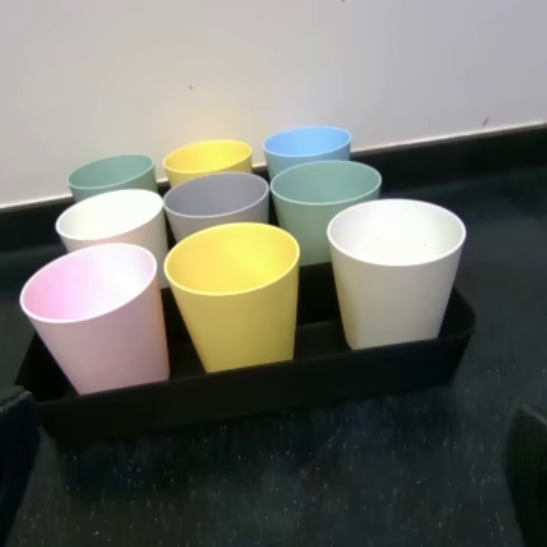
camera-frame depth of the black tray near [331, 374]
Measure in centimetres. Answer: 27.3
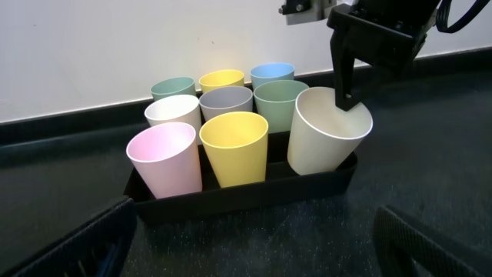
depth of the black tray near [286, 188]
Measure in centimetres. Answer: 27.3
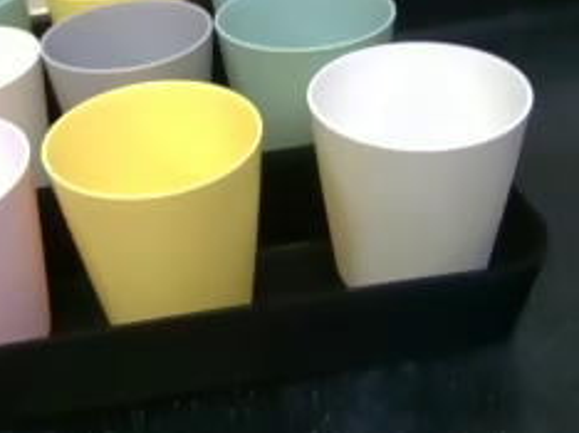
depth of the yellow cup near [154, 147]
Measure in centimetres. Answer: 30.2
